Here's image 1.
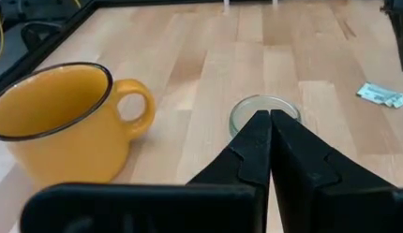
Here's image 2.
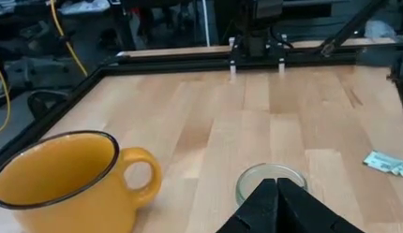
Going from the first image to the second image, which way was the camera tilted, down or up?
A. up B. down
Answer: A. up
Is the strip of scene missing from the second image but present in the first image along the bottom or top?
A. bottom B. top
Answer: A. bottom
